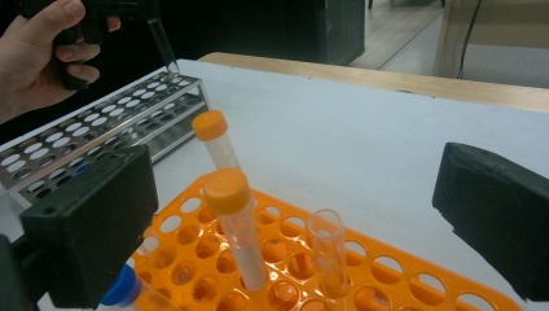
To tow the orange rack at (x=399, y=283) closer to the centre of the photo, which side of it should the rope be tied to, left or right? Format: JSON -> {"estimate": "left"}
The orange rack at (x=399, y=283) would vanish from the frame earliest under a pan in which direction, left or right? Format: JSON -> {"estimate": "left"}
